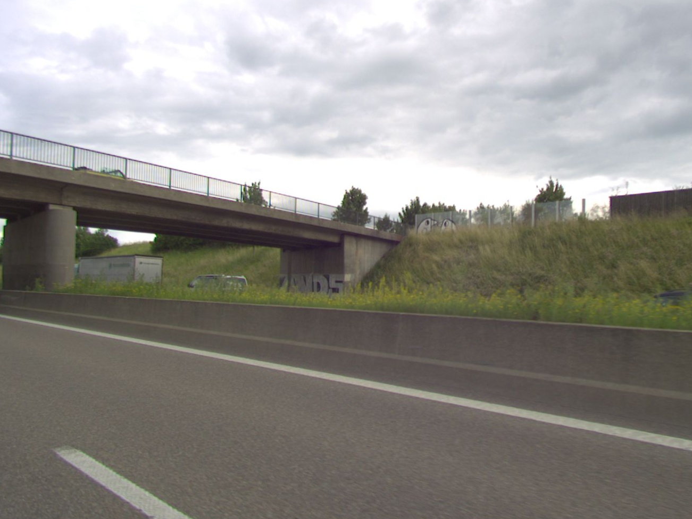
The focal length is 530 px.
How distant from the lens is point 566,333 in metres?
5.92

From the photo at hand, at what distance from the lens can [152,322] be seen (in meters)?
13.7

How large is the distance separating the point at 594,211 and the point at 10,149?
3453cm

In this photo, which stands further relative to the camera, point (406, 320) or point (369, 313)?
point (369, 313)

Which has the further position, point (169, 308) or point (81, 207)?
point (81, 207)

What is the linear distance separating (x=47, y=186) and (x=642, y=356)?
87.5 ft

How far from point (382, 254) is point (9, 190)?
29288mm

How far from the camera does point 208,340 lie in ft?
38.1

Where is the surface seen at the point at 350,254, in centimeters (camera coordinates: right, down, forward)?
(51, -37, 4397)

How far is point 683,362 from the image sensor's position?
5029mm

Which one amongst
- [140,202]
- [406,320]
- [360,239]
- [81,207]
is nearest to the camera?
[406,320]

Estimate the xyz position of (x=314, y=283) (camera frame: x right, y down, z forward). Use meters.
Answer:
(-2.59, 1.99, 45.55)

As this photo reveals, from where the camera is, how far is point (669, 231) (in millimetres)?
30903

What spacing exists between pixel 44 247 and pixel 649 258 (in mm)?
31556

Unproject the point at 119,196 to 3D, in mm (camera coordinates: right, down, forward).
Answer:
(-11334, -3074, 28198)

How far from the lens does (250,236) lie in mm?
42163

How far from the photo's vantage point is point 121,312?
1526 centimetres

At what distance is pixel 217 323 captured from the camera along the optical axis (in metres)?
11.5

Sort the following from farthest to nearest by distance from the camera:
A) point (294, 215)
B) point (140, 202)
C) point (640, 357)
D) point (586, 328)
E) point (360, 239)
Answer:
1. point (360, 239)
2. point (294, 215)
3. point (140, 202)
4. point (586, 328)
5. point (640, 357)

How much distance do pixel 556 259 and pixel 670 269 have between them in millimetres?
7374

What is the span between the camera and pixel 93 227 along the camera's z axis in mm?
34751

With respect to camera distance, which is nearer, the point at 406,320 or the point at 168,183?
the point at 406,320

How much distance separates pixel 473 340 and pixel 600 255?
2833 cm
